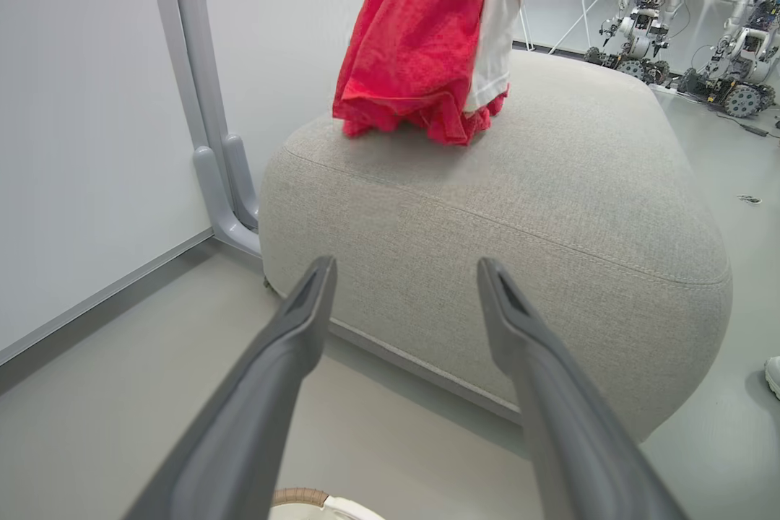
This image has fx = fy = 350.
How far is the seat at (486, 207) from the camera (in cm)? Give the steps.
True span ≈ 50.8 cm
Endpoints: (310, 122), (727, 325)
Span in the image = √((727 - 310)² + (325 - 122)²) = 464 px
Distance from the camera = focal length · true span / span in the image = 350 · 50.8 / 464 = 38.3 cm
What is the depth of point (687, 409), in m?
0.546
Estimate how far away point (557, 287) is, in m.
0.328
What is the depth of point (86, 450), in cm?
42.4
